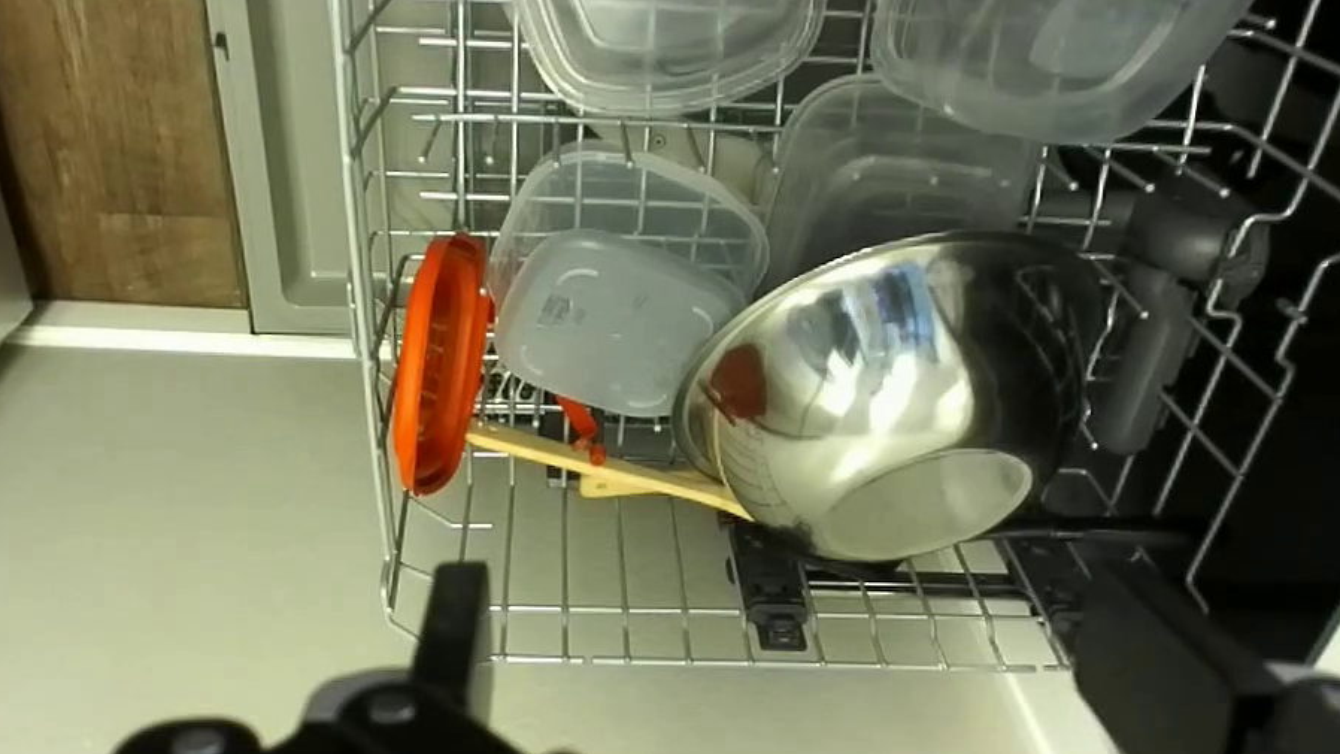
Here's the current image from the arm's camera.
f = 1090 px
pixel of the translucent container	(620, 342)
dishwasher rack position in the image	(354, 203)
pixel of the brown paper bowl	no brown paper bowl in view
